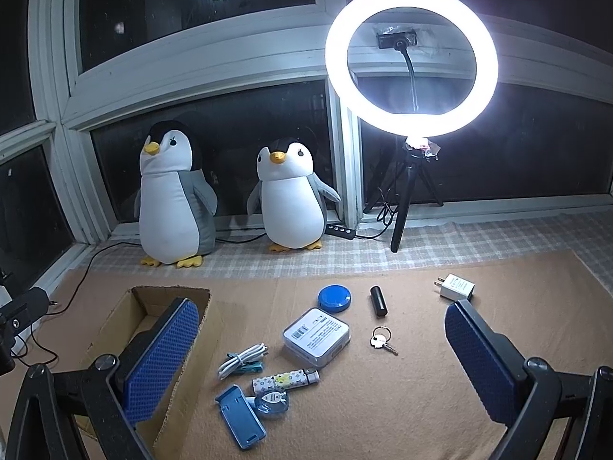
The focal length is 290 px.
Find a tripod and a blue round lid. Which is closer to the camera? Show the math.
Tripod: pixel (415, 159), depth ≈ 50.8 cm
Blue round lid: pixel (333, 298), depth ≈ 43.2 cm
Depths: 43.2 < 50.8
Answer: blue round lid
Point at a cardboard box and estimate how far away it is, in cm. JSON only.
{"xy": [139, 309], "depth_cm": 41.0}
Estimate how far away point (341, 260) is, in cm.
53.8
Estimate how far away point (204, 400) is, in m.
0.29
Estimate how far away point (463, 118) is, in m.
0.41
